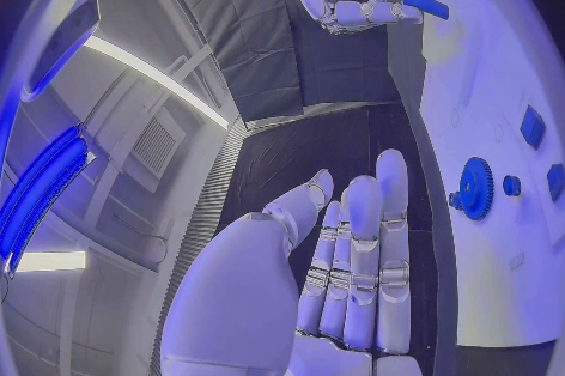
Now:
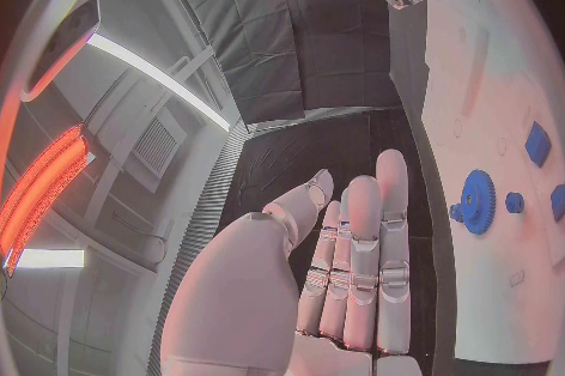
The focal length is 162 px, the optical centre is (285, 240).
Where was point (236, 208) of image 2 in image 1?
[236, 207]
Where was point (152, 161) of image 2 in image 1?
[151, 161]
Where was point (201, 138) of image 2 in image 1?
[200, 137]
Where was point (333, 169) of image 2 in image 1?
[332, 166]
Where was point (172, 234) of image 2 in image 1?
[173, 233]
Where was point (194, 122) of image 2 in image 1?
[193, 121]
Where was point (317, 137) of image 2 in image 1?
[316, 132]
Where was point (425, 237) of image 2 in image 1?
[425, 231]
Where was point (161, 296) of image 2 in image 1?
[162, 295]
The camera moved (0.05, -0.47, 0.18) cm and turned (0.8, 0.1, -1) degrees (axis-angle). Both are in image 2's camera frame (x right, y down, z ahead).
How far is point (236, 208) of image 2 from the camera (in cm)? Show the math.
Match in image 1: (236, 207)
Lens distortion: too large to triangulate
Depth ≈ 103.1 cm
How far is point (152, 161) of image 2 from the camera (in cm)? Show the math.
Match in image 1: (151, 161)
Lens distortion: too large to triangulate
Depth ≈ 123.3 cm
